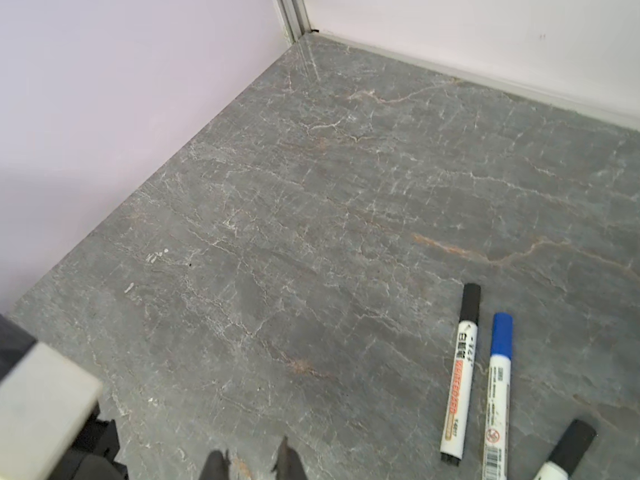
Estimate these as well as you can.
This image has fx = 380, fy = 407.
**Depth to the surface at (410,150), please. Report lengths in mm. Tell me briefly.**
Approximately 471 mm.

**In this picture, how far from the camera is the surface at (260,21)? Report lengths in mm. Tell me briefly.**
Estimated at 654 mm.

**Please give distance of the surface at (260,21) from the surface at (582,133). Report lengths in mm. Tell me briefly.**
Around 492 mm, point to point.

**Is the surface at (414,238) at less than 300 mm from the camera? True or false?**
False

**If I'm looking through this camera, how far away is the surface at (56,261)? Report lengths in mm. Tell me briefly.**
Around 579 mm.

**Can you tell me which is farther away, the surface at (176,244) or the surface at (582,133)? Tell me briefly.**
It would be the surface at (176,244).

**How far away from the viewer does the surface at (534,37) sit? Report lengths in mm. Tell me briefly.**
Maybe 451 mm.

